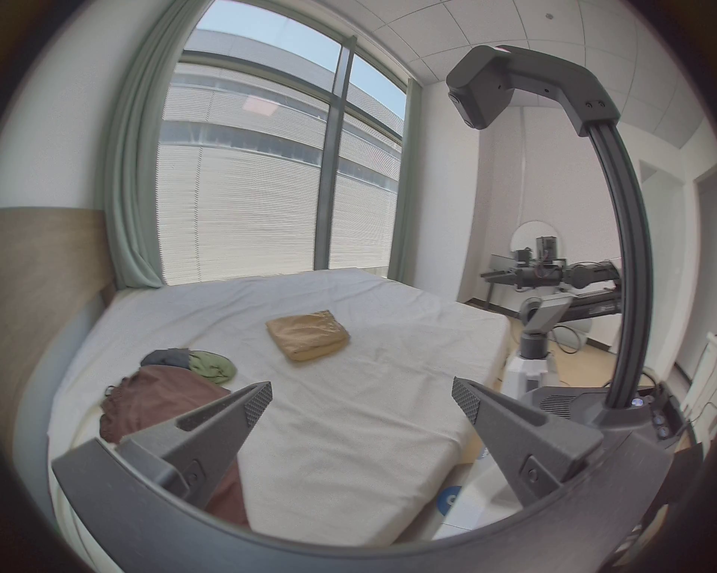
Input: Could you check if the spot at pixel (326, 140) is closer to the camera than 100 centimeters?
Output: no
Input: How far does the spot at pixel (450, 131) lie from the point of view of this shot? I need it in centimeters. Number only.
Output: 170.5
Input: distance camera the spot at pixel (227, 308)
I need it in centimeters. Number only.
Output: 77.2
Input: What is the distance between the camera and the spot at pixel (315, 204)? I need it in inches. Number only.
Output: 65.3
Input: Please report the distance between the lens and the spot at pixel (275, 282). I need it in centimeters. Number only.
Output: 124.4
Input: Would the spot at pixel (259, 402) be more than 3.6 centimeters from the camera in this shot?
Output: yes
